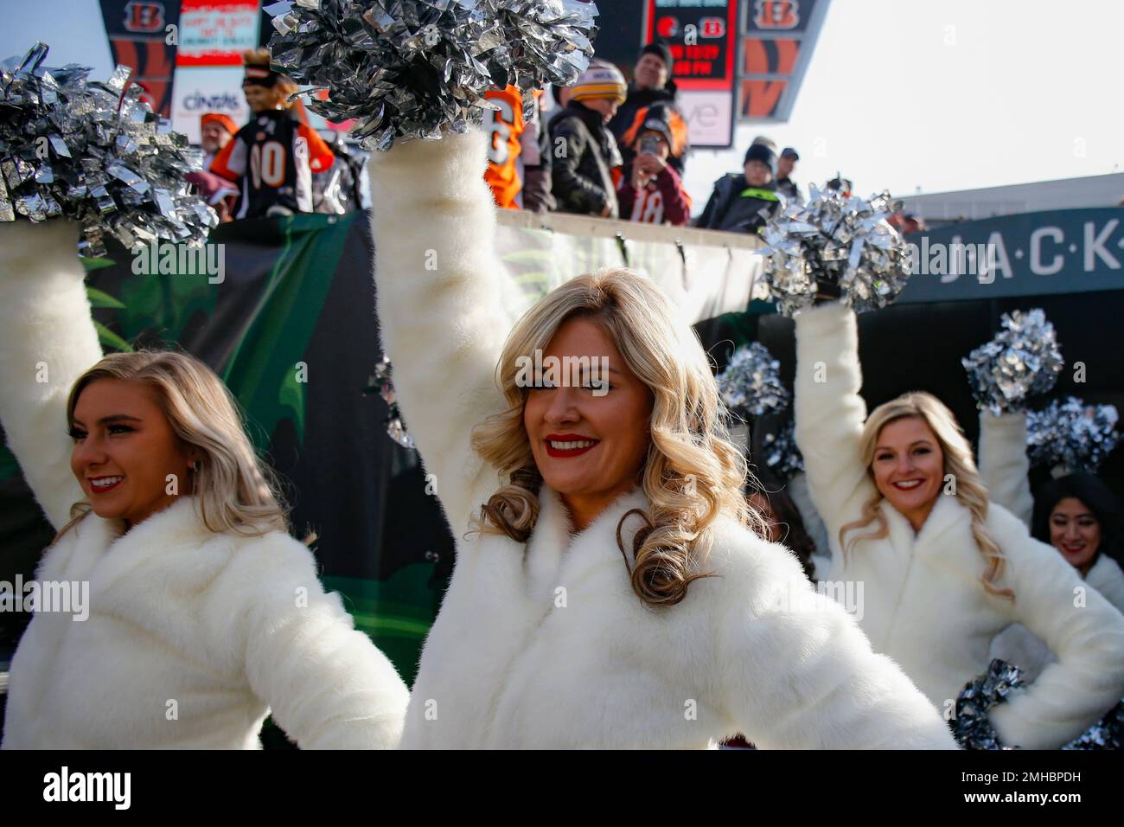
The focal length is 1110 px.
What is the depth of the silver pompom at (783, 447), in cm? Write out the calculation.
Endpoints: (778, 429), (791, 478)
Physical span: about 22.9 cm
Span in pixels = sqrt((791 - 778)^2 + (478 - 429)^2) = 51 px
Distance = focal length * physical span / span in pixels = 1110 * 22.9 / 51 = 498.4 cm
